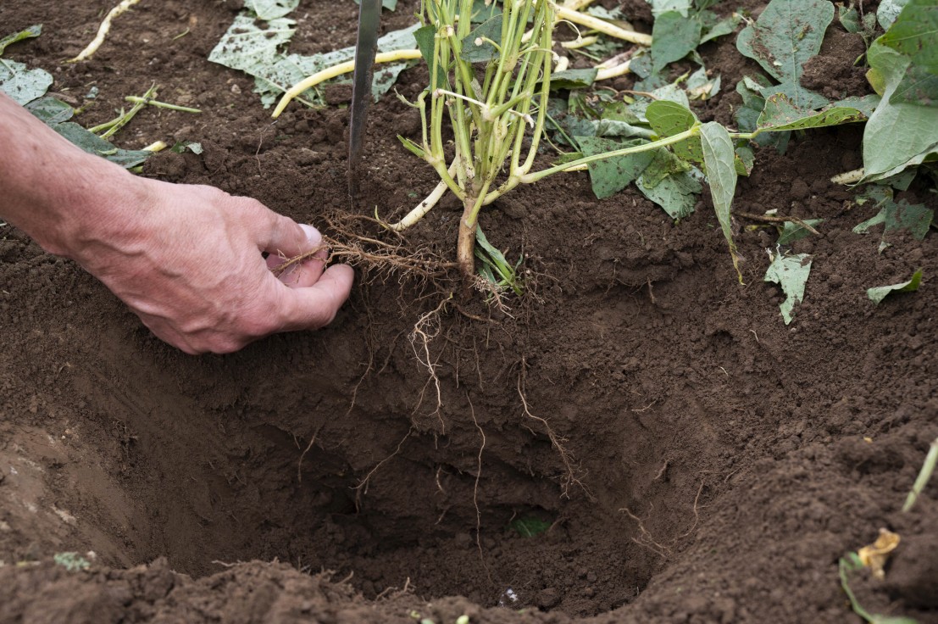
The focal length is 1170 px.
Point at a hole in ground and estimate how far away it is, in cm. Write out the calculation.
Pixel: (375, 487)
Edge pixels: (98, 449), (680, 534)
Span in pixels = sqrt((680 - 98)**2 + (534 - 449)**2) = 588 px
True span ~ 30.6 cm
Depth = focal length * true span / span in pixels = 1170 * 30.6 / 588 = 60.9 cm
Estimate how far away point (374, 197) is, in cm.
59.3
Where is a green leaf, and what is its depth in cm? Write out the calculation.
Pixel: (295, 67)
Edge pixels: (210, 53), (407, 63)
Span in pixels = sqrt((407 - 210)**2 + (63 - 53)**2) = 197 px
True span ~ 10.9 cm
Depth = focal length * true span / span in pixels = 1170 * 10.9 / 197 = 64.7 cm
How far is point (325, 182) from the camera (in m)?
0.59
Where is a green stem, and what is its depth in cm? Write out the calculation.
Pixel: (613, 154)
Edge pixels: (520, 178), (730, 135)
Span in pixels = sqrt((730 - 520)**2 + (178 - 135)**2) = 214 px
True span ~ 9.9 cm
Depth = focal length * true span / span in pixels = 1170 * 9.9 / 214 = 54.1 cm
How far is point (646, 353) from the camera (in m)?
0.58
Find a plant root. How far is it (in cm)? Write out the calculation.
Pixel: (553, 440)
Edge pixels: (522, 358), (591, 500)
Span in pixels = sqrt((591 - 522)**2 + (500 - 358)**2) = 158 px
True span ~ 8.1 cm
Depth = focal length * true span / span in pixels = 1170 * 8.1 / 158 = 60.0 cm
